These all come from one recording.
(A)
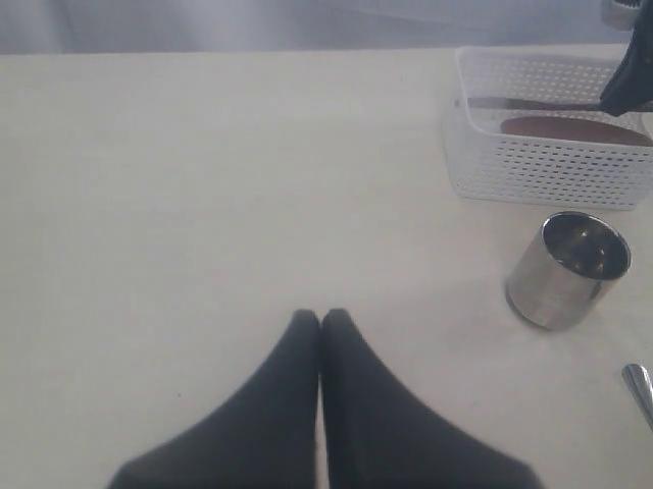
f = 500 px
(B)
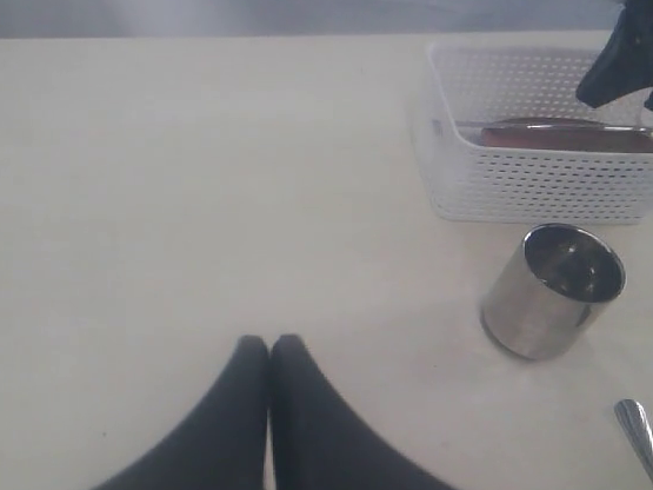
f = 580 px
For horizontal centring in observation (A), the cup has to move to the left.
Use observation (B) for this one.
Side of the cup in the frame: right.
